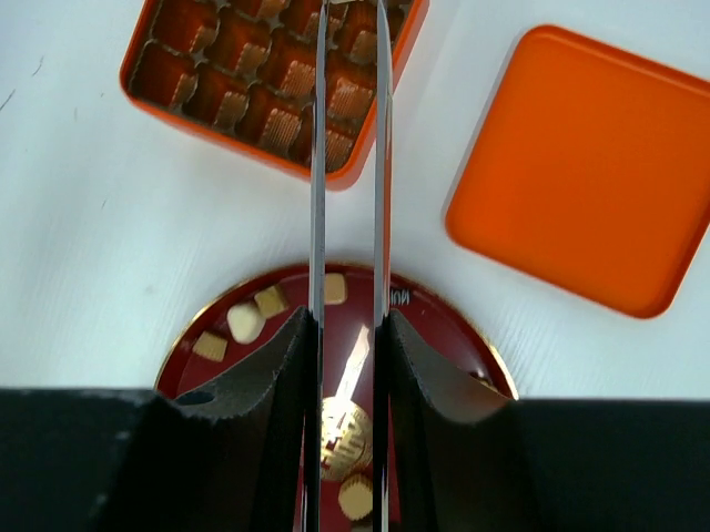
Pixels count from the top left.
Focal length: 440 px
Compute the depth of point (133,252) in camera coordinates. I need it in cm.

37.3cm

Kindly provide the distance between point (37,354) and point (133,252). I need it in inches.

5.1in

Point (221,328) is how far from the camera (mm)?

359mm

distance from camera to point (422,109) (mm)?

350mm

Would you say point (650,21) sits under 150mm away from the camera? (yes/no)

no

